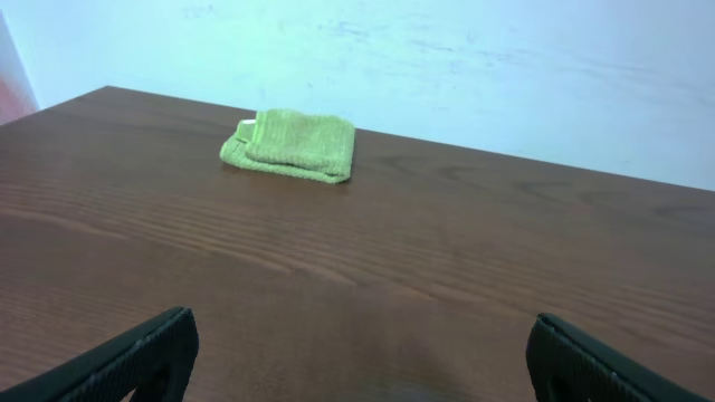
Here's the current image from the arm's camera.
Pixel (463, 173) lies at roughly 21.0 inches from the camera.
Of pixel (308, 262) and pixel (590, 213), the one with the larger depth is pixel (590, 213).
Measured from the camera, pixel (229, 94) is 26.7 inches away.
Looking through the camera, pixel (646, 324) is about 12.9 inches away.
The camera's distance to pixel (374, 350) comes out to 10.9 inches.
From the viewpoint of this photo, pixel (178, 348) is 3.4 inches away.
distance from pixel (590, 213) to pixel (229, 94) is roughly 24.6 inches
